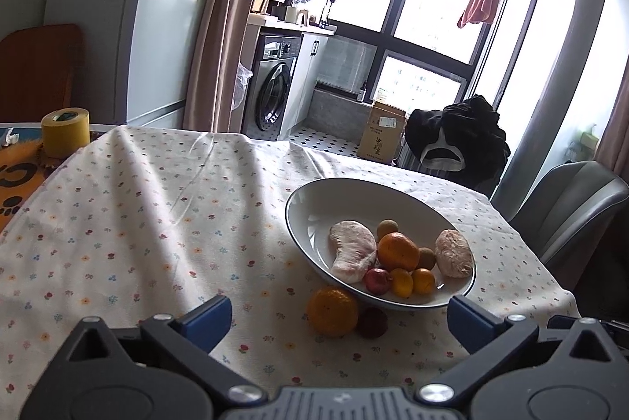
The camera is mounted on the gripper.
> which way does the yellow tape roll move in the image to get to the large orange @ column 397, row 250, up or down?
down
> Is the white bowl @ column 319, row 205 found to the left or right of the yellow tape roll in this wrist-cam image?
right
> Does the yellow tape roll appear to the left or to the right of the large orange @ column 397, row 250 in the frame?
left
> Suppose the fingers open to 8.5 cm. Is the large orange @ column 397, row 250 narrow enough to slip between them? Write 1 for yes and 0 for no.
1
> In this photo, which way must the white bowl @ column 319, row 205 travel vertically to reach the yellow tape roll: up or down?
up
